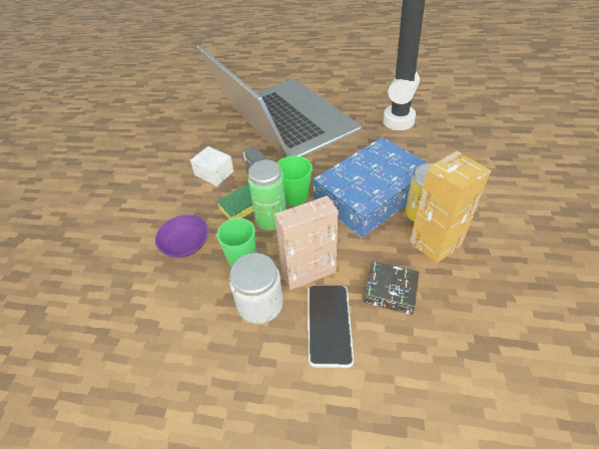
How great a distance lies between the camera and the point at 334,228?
66.9cm

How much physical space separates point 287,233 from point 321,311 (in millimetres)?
170

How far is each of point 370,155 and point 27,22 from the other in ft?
6.221

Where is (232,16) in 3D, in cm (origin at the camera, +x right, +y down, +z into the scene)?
(-28.6, -89.9, 165.1)

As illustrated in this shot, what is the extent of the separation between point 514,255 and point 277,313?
1.502 ft

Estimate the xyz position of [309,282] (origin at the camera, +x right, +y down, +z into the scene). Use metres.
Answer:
(0.017, 0.107, 0.756)

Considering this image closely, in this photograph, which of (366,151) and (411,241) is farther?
(366,151)

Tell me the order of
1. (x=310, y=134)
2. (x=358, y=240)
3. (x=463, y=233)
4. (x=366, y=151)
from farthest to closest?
(x=310, y=134)
(x=366, y=151)
(x=358, y=240)
(x=463, y=233)

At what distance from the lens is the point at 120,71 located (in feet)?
4.506

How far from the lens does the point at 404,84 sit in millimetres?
958

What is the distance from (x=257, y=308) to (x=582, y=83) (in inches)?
44.44

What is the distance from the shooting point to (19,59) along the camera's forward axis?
58.94 inches

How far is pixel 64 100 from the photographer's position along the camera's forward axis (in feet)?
4.128

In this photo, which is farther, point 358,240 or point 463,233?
point 358,240

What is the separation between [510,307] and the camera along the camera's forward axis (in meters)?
0.714

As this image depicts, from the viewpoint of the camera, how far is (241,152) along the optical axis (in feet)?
3.367

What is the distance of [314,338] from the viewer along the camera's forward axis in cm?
67.8
